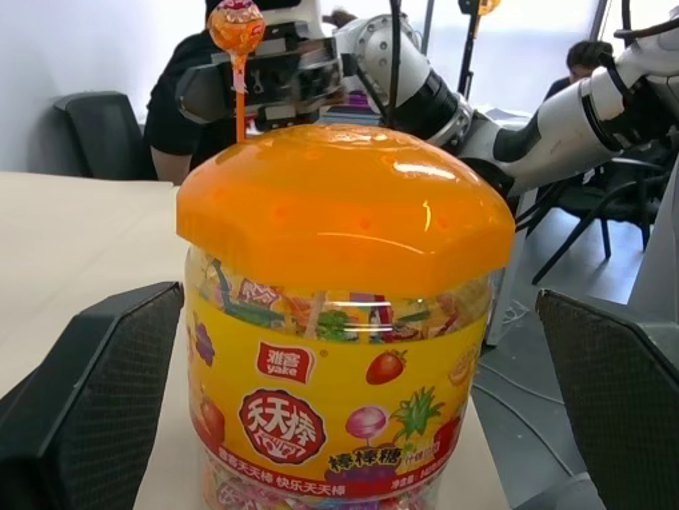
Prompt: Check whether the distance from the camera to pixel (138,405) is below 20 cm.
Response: yes

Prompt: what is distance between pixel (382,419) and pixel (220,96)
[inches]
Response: 7.8 in

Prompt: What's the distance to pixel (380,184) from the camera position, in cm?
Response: 17.5 cm

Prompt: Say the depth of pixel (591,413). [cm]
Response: 8.4 cm

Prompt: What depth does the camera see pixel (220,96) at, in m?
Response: 0.292 m

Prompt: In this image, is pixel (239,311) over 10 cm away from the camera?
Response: yes

